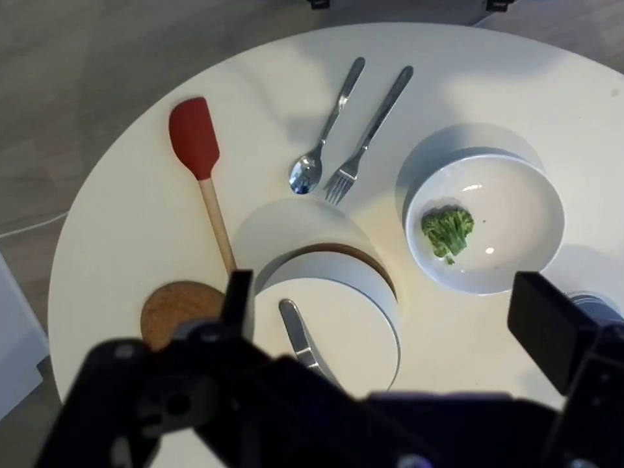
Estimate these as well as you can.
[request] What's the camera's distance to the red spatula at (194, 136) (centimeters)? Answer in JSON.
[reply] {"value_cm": 61.8}
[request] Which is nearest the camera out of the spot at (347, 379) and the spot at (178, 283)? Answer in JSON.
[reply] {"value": "spot at (347, 379)"}
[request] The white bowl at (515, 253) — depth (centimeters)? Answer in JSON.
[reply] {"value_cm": 61.9}
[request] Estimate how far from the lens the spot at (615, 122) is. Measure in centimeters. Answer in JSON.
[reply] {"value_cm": 56.3}
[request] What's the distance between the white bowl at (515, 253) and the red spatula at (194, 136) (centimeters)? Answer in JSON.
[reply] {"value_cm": 43.9}
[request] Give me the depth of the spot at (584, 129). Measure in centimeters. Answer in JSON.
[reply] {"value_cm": 57.1}
